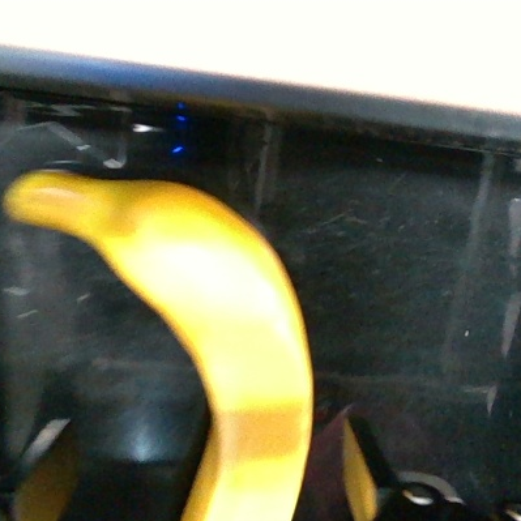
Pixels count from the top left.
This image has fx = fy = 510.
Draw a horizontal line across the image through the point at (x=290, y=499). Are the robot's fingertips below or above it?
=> The robot's fingertips appear above the point at (x=290, y=499) in the image.
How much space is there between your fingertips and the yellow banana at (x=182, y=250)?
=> Estimated at 2.5 inches.
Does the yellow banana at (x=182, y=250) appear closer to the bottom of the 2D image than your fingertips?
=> No.
